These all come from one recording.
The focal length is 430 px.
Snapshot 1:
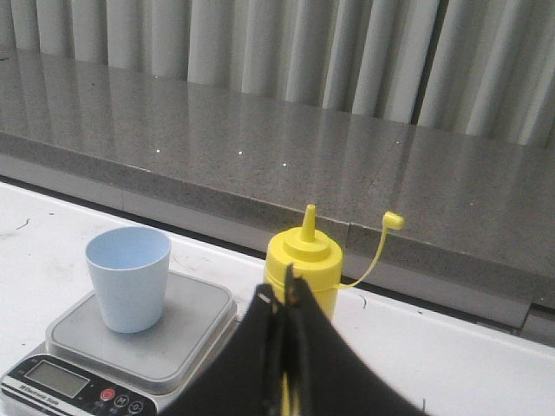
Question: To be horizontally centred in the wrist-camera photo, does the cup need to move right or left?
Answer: right

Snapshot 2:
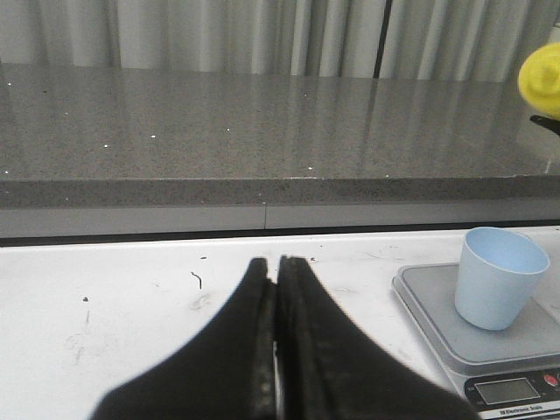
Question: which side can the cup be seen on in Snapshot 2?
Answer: right

